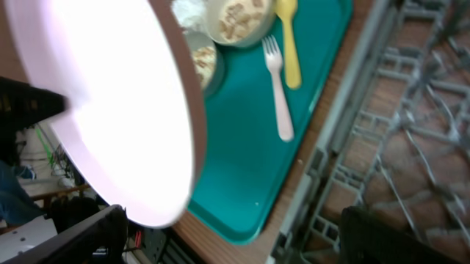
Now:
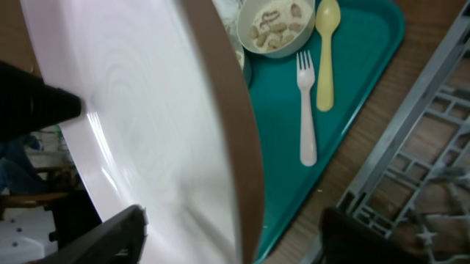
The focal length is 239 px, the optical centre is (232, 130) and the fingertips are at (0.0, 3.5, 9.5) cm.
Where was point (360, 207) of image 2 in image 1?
[336, 167]
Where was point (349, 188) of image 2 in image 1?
[316, 145]
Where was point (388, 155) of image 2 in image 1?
[348, 115]
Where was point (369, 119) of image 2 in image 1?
[334, 89]
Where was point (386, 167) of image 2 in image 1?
[352, 127]
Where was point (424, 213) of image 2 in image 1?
[390, 162]
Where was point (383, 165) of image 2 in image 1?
[346, 124]
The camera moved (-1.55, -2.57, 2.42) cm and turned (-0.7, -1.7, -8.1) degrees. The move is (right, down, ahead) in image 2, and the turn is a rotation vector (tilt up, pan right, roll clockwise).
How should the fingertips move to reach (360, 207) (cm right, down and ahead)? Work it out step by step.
In image 1: (336, 167)
Lens distortion: small
With the camera's turn undone = (336, 167) rotated by (0.7, 1.7, 8.1) degrees = (338, 179)
Shift in y = 179 - 207 = -28 px
Pixels from centre = 179 - 130 = 49 px
Depth = (focal length * move down - pixels from centre * move ahead) / shift = (239 * (-2.57) - 49 * 2.42) / (-28) = (-614.23 - 118.58) / (-28) = -732.81 / (-28) = 26.2 cm
Right of the camera ≈ 14.2 cm
Down from the camera ≈ 8.5 cm
From the fingertips = (right, down, depth) - fingertips = (14.2, 8.5, 26.2) - (0.0, 3.5, 9.5) = (14.2, 5.0, 16.7) cm
If I closed now, would that point be between the fingertips? no
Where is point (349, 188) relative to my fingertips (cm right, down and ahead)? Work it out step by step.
In image 1: (316, 145)
Lens distortion: small
With the camera's turn undone = (316, 145) rotated by (0.7, 1.7, 8.1) degrees = (321, 155)
Shift in y = 155 - 188 = -33 px
Pixels from centre = 155 - 130 = 25 px
Depth = (focal length * move down - pixels from centre * move ahead) / shift = (239 * (-2.57) - 25 * 2.42) / (-33) = (-614.23 - 60.5) / (-33) = -674.73 / (-33) = 20.4 cm
Right of the camera = (x - centre x) * depth / focal length = (349 - 232) * 20.4 / 239 = 10.0 cm
Down from the camera = (y - centre y) * depth / focal length = (188 - 130) * 20.4 / 239 = 5.0 cm
From the fingertips = (right, down, depth) - fingertips = (10.0, 5.0, 20.4) - (0.0, 3.5, 9.5) = (10.0, 1.5, 10.9) cm
If I closed now, would that point be between the fingertips? no
